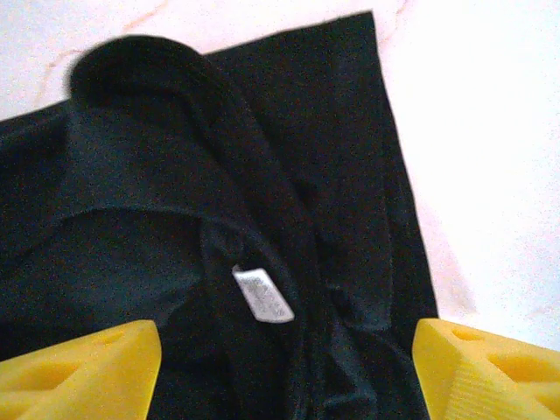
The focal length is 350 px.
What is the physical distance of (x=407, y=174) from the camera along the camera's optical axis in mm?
176

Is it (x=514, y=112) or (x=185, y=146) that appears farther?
(x=514, y=112)

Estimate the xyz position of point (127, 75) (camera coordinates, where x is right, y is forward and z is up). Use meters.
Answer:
(-0.067, 0.150, 0.059)

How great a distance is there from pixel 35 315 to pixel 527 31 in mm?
280

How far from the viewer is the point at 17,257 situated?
16.7 centimetres

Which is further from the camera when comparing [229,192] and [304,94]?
[304,94]

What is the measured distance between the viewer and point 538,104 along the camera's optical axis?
17.0cm

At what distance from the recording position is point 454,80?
0.17 meters

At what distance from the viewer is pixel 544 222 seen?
0.18 meters

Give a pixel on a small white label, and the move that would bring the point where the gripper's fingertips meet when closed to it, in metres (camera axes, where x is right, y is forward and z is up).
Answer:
(262,296), offset (-0.009, 0.046, 0.000)

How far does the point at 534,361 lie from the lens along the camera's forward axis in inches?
2.73

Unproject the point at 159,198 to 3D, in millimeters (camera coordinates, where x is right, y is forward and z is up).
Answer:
(-45, 128, 4)

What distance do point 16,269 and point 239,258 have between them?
116mm

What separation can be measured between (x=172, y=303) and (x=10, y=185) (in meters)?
0.10

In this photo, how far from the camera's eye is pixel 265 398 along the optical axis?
0.506ft

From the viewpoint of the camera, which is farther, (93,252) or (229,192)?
(93,252)

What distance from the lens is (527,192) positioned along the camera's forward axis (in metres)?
0.18

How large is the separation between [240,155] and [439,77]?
108mm
